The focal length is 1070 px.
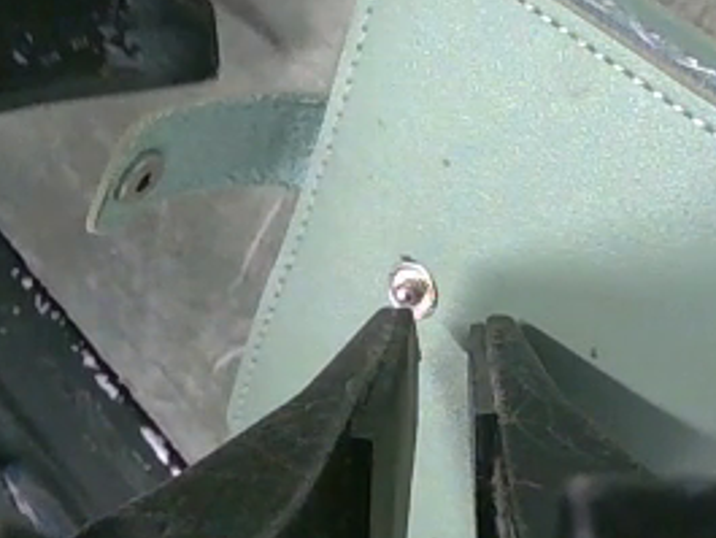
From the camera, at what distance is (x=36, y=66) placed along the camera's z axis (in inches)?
6.88

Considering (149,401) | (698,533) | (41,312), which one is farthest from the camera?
(41,312)

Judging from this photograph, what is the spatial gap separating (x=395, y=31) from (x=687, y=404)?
0.064 m

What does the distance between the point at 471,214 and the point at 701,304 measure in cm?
3.6

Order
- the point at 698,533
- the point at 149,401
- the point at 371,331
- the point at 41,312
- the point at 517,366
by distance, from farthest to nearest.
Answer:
the point at 41,312
the point at 149,401
the point at 371,331
the point at 517,366
the point at 698,533

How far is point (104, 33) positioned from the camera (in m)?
0.175

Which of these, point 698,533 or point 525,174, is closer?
point 698,533

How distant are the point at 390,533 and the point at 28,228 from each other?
0.188 metres

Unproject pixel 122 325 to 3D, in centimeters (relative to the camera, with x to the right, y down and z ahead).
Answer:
(-5.5, 1.3, 26.3)

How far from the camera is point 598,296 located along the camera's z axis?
0.445 ft

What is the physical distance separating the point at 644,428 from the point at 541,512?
0.063 metres

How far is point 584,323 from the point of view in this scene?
13.9 centimetres

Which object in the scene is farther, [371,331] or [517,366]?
[371,331]

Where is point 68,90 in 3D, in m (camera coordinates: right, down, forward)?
(-0.047, -0.029, 0.178)

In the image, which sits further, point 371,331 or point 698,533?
point 371,331

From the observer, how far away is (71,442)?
11.51 inches

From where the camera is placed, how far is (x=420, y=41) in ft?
0.476

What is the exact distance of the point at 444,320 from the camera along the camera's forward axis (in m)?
0.157

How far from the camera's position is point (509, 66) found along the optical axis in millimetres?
136

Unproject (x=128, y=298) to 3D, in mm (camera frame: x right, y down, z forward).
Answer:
(-53, 7, 258)

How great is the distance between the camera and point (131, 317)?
259mm

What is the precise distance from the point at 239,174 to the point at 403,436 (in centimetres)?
5.7
